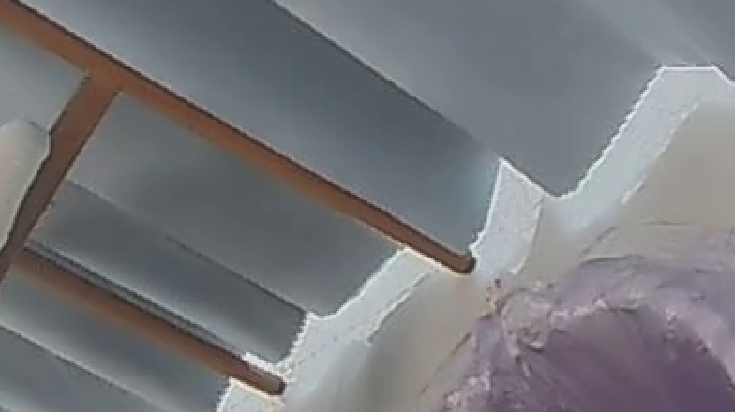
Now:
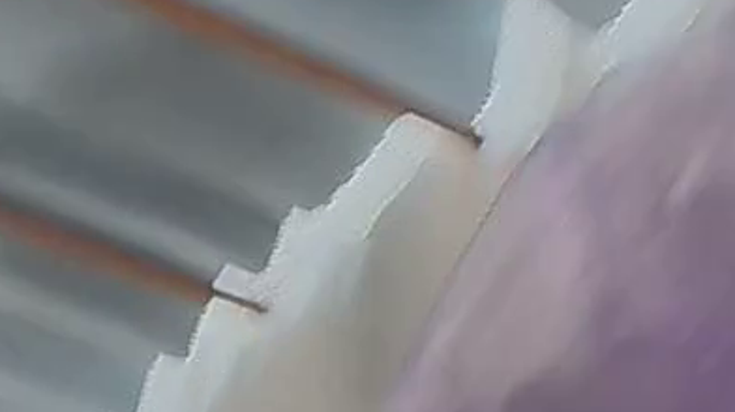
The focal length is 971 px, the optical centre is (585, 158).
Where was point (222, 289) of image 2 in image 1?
[248, 366]
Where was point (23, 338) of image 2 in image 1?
[72, 393]
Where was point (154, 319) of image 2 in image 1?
[186, 385]
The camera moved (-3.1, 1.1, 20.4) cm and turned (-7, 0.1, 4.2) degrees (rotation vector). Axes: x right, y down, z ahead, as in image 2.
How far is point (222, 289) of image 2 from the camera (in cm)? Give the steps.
In image 1: (248, 366)
Lens distortion: too large to triangulate
Depth by eye ≈ 89.3 cm
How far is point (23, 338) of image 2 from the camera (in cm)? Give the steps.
In image 1: (72, 393)
Lens distortion: too large to triangulate
Depth by eye ≈ 89.3 cm
